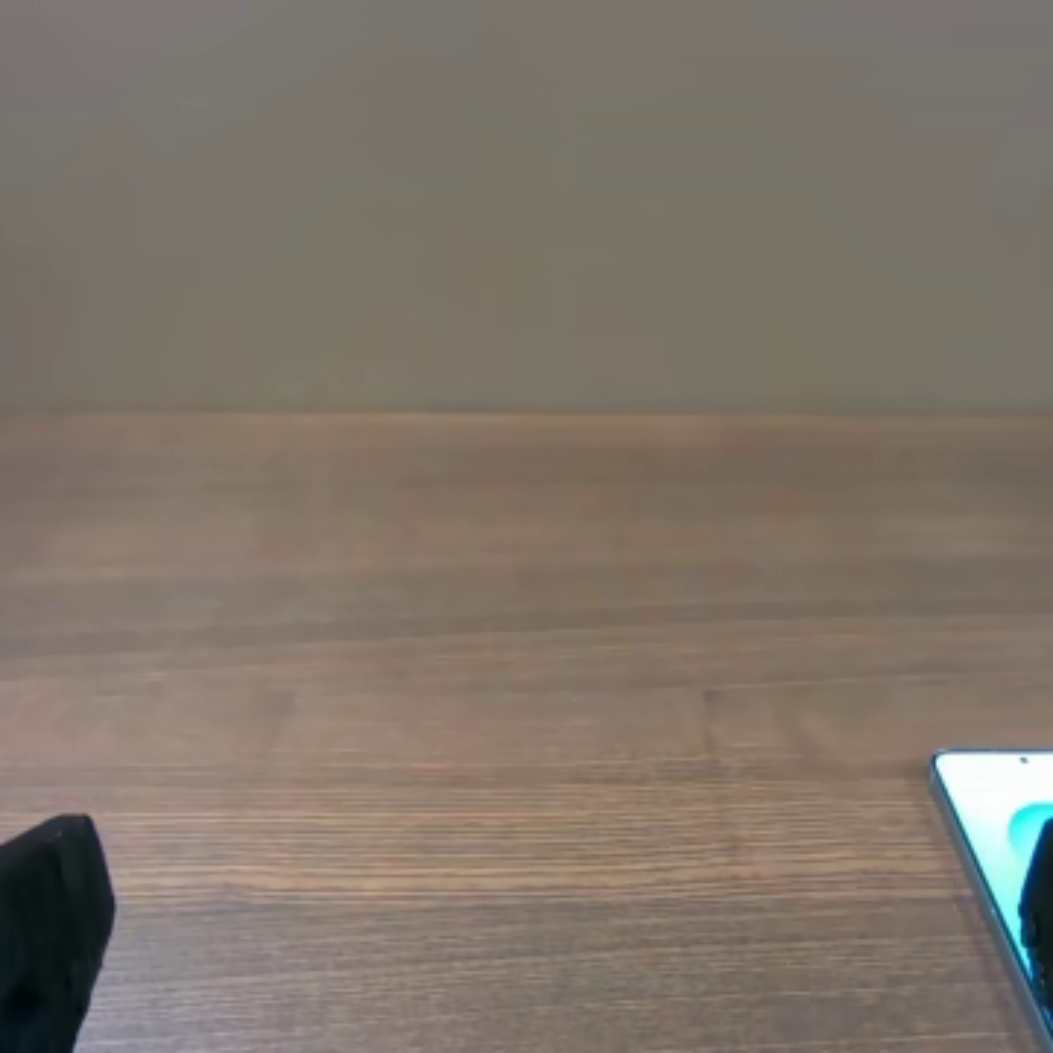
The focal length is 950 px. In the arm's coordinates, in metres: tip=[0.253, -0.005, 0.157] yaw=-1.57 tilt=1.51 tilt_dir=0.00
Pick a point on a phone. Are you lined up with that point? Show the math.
Phone: at (1001, 788)
Going straight down, the gripper lands: below the picture
Offset right in the picture ≈ 0.158 m
Offset up in the picture ≈ 0.184 m
Picture right, in the arm's axes = (cos(yaw), sin(yaw)) = (cos(-1.57), sin(-1.57)) = (0.001, -1.000)
Picture up, in the arm's axes = (-sin(yaw), cos(yaw)) = (1.000, 0.001)
Move = offset right × picture right + offset up × picture up = 0.158 × (0.001, -1.000) + 0.184 × (1.000, 0.001) = (0.184, -0.158) m
New position = tip + move = (0.253, -0.005) + (0.184, -0.158) = (0.437, -0.163) m
Length of the move = √(0.184² + (-0.158)²) = 0.243 m
Lined up (within 0.02 m)? 0.243 ≥ 0.02, so no
